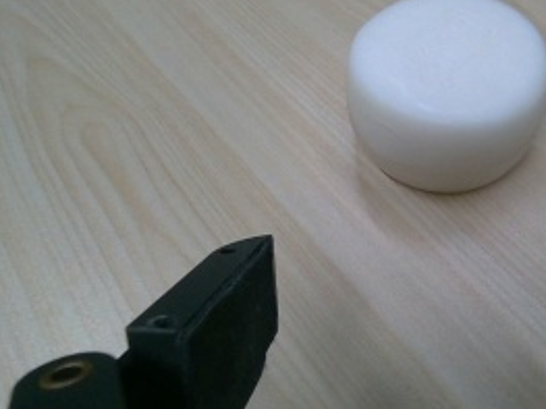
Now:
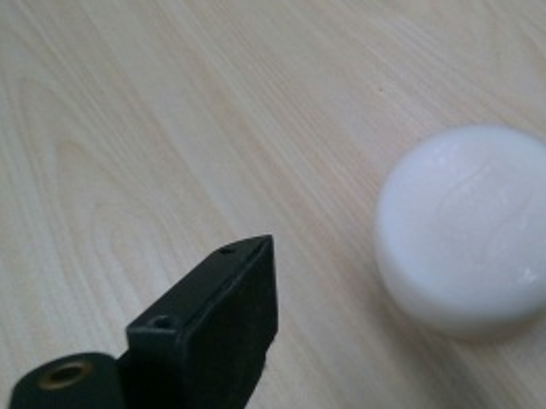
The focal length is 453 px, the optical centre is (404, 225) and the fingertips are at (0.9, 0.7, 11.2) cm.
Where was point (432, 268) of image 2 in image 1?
[404, 88]
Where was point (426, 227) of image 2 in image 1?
[398, 61]
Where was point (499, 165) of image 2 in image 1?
[464, 12]
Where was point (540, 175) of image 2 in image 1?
[501, 22]
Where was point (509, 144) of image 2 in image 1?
[471, 1]
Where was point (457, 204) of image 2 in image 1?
[426, 42]
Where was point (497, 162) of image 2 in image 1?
[462, 11]
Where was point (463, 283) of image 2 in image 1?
[435, 101]
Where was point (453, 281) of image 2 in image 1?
[425, 100]
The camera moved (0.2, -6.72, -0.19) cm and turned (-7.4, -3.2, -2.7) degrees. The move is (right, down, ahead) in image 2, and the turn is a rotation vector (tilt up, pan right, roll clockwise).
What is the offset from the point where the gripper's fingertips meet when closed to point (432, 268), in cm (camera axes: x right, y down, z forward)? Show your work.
Match in image 1: (404, 88)
Lens distortion: small
Without the rotation = (404, 88) rotated by (7.4, 3.2, 2.7) degrees = (438, 22)
Shift in y = 22 - 268 = -246 px
Pixels from centre = 22 - 225 = -203 px
Depth = (focal length * move down - pixels from centre * move ahead) / shift = (453 * (-6.72) - (-203) * (-0.19)) / (-246) = (-3044.16 - 38.57) / (-246) = -3082.73 / (-246) = 12.5 cm
Right of the camera = (x - centre x) * depth / focal length = (432 - 404) * 12.5 / 453 = 0.8 cm
Down from the camera = (y - centre y) * depth / focal length = (268 - 225) * 12.5 / 453 = 1.2 cm
From the fingertips = (right, down, depth) - fingertips = (0.8, 1.2, 12.5) - (0.9, 0.7, 11.2) = (-0.1, 0.5, 1.3) cm
Is that point where the fingertips would close? maybe
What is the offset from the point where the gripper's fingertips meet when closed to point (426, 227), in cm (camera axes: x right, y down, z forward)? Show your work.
Match in image 1: (398, 61)
Lens distortion: small
Without the rotation = (398, 61) rotated by (7.4, 3.2, 2.7) degrees = (433, -9)
Shift in y = -9 - 227 = -236 px
Pixels from centre = -9 - 225 = -234 px
Depth = (focal length * move down - pixels from centre * move ahead) / shift = (453 * (-6.72) - (-234) * (-0.19)) / (-236) = (-3044.16 - 44.46) / (-236) = -3088.62 / (-236) = 13.1 cm
Right of the camera = (x - centre x) * depth / focal length = (426 - 404) * 13.1 / 453 = 0.6 cm
Down from the camera = (y - centre y) * depth / focal length = (227 - 225) * 13.1 / 453 = 0.1 cm
From the fingertips = (right, down, depth) - fingertips = (0.6, 0.1, 13.1) - (0.9, 0.7, 11.2) = (-0.3, -0.6, 1.9) cm
Is that point where the fingertips would close? no
